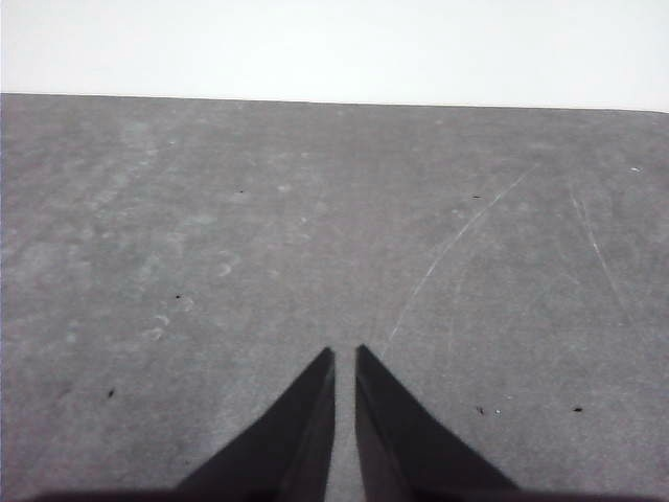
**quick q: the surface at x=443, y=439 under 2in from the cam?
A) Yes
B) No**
B) No

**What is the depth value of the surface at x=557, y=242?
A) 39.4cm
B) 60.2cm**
A) 39.4cm

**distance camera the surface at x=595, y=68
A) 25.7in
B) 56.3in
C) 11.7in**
A) 25.7in

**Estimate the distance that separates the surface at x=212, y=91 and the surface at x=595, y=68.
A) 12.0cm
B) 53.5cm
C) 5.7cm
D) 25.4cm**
B) 53.5cm

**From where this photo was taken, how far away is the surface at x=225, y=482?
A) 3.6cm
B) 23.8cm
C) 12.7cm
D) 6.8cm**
D) 6.8cm

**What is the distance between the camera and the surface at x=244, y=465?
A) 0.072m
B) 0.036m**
A) 0.072m

